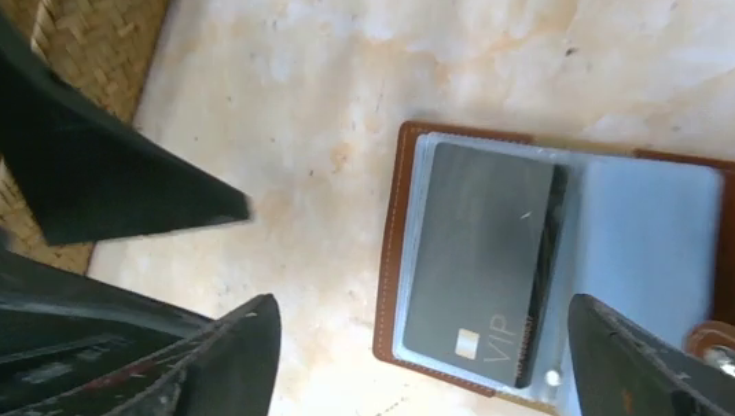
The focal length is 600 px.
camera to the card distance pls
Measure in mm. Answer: Approximately 220 mm
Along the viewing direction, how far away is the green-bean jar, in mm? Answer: Not in frame
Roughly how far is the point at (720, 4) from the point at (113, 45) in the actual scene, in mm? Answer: Approximately 276 mm
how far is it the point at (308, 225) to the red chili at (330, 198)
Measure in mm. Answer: No red chili in view
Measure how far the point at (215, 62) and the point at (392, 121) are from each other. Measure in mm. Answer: Approximately 113 mm
